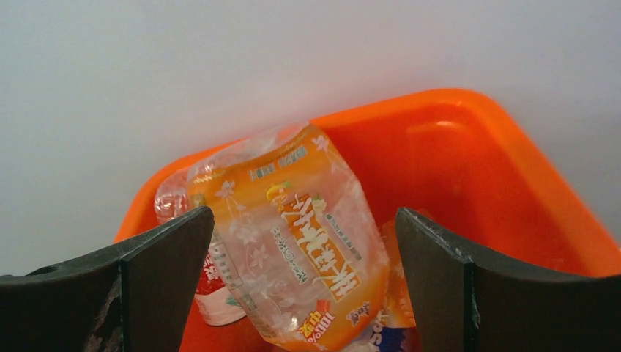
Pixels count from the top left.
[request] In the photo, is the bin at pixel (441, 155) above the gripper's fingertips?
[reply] Yes.
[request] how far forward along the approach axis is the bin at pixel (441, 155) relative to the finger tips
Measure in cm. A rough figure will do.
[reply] The bin at pixel (441, 155): 10cm.
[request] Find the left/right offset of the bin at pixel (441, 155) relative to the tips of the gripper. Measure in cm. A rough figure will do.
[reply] About 11cm to the right.
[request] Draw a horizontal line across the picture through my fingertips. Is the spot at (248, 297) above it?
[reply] No.
